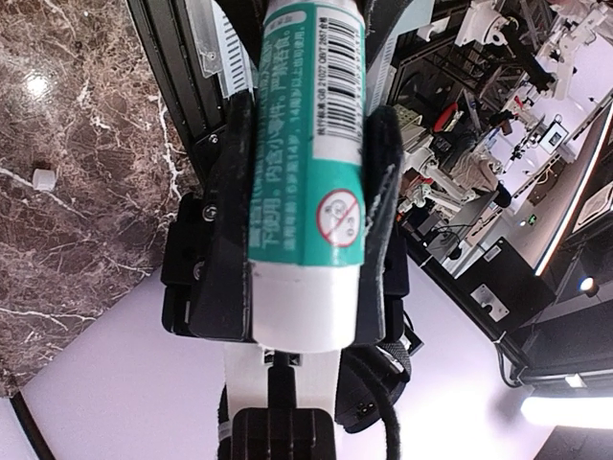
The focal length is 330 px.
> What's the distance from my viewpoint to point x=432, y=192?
roughly 1.220m
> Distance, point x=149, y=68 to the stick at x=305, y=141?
roughly 0.357m
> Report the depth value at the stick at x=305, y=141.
roughly 0.056m
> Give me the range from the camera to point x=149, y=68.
roughly 0.310m
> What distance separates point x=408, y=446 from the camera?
roughly 0.554m
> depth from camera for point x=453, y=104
roughly 2.552m
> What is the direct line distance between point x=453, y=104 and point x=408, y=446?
roughly 2.709m
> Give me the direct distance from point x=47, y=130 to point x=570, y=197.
roughly 6.051m
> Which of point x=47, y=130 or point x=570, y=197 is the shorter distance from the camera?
point x=47, y=130
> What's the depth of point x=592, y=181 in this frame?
roughly 3.837m
